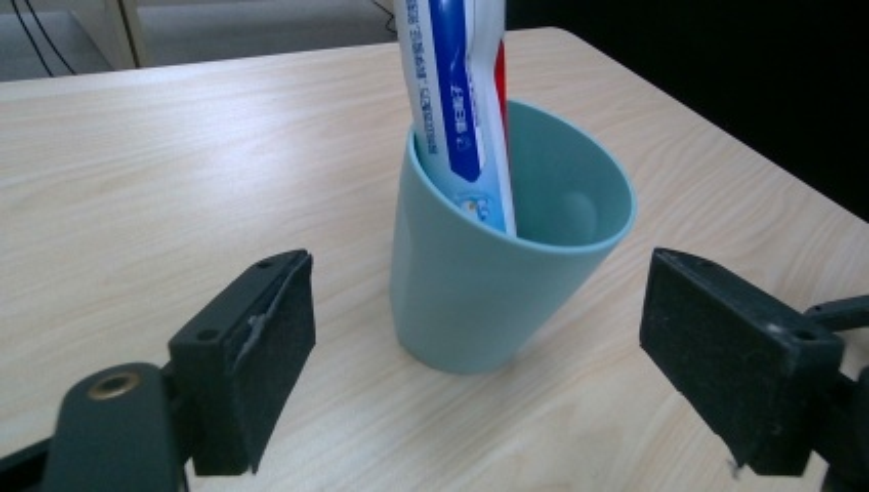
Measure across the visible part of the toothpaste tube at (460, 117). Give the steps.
Actual size ≈ 3.1 cm
Edge pixels: (416, 120), (504, 115)
Size in the image = sqrt((504 - 416)^2 + (120 - 115)^2) = 88 px
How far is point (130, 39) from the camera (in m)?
1.20
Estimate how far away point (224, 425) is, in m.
0.07
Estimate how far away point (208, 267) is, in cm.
21.8
